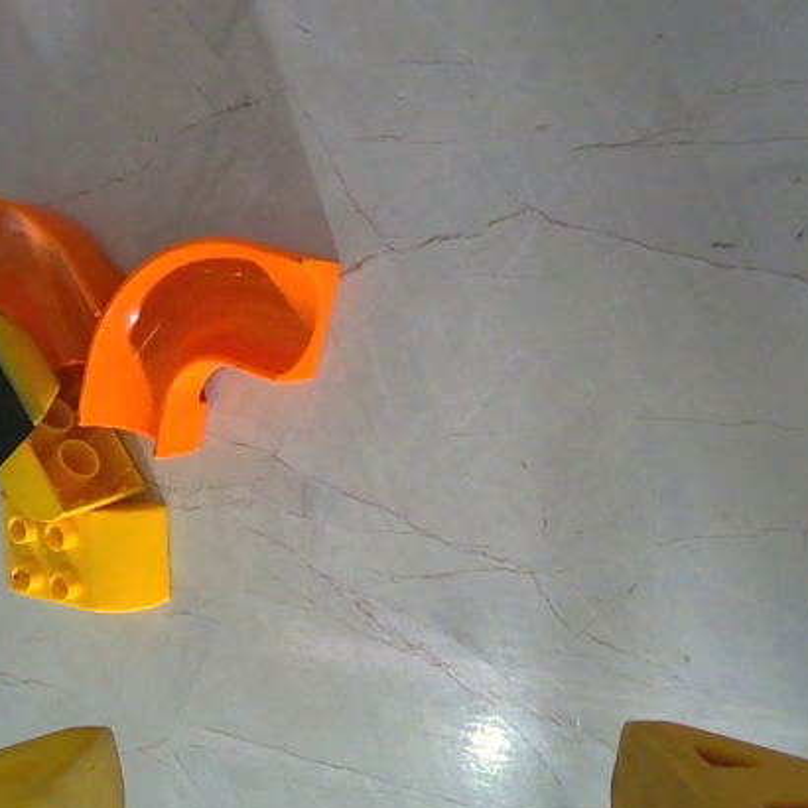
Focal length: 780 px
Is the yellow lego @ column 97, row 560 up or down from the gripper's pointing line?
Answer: down
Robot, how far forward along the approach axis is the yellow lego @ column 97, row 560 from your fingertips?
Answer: approx. 13 centimetres
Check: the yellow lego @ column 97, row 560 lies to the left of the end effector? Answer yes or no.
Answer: yes
